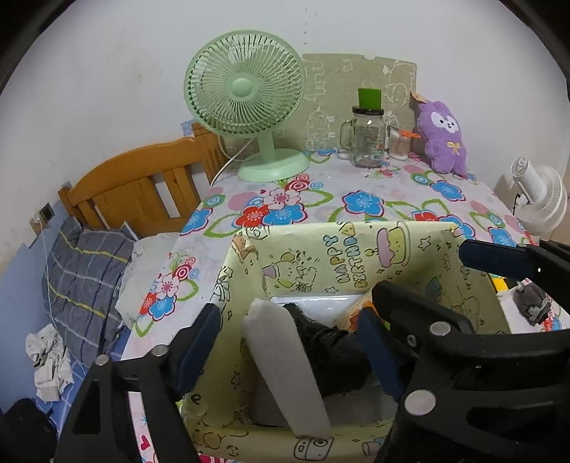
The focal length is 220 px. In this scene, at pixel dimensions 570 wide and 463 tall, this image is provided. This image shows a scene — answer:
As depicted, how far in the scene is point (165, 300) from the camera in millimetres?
255

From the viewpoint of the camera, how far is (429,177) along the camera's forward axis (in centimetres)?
41.4

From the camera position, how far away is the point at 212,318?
0.320 ft

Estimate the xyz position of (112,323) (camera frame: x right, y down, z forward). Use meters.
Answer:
(-0.582, 0.247, 0.524)

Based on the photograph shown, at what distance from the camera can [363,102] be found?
14.60 inches

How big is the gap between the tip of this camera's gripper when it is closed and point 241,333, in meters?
0.045

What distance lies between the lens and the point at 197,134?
0.512 metres

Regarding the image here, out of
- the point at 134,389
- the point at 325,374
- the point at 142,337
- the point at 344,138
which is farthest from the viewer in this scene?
the point at 344,138

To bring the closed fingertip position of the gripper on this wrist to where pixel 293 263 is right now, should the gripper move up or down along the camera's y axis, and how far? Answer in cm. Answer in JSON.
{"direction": "up", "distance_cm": 2.3}

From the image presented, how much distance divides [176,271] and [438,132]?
641 millimetres

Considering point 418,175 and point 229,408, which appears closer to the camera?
point 229,408

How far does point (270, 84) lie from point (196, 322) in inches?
14.39

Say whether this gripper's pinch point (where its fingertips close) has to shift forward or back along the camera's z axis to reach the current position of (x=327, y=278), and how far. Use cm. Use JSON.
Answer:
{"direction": "forward", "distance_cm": 6.7}

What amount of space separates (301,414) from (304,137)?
61.5 cm

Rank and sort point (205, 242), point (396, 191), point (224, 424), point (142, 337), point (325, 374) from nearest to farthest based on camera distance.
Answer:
point (224, 424) < point (325, 374) < point (142, 337) < point (205, 242) < point (396, 191)

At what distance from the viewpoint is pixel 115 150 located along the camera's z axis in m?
0.551

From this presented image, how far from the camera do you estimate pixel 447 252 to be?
157 millimetres

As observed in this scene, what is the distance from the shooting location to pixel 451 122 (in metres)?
0.384

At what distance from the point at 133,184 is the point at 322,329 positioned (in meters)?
0.803

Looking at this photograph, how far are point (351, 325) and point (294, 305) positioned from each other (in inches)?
2.16

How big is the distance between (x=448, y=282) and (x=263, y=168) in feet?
1.383

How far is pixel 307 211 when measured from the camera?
0.360 meters

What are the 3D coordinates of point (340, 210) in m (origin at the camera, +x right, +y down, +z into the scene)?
(0.087, -0.063, 0.350)

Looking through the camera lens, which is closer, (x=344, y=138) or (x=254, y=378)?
(x=254, y=378)

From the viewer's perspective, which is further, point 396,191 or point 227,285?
point 396,191

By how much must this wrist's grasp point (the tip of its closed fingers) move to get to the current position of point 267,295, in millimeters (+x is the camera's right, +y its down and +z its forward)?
(-20, 11, 85)

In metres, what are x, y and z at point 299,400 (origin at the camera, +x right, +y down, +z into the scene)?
(0.006, 0.079, 0.094)
